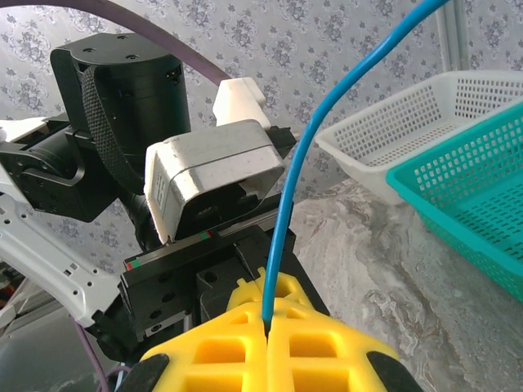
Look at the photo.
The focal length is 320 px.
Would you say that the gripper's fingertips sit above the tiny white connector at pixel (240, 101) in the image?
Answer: No.
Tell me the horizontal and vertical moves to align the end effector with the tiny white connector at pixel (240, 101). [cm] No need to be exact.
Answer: 1cm left and 5cm up, roughly.
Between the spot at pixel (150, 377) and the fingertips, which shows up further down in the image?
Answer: In the image, the spot at pixel (150, 377) appears further down.
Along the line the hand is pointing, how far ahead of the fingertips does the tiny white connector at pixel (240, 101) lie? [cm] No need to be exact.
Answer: 6cm from the fingertips.
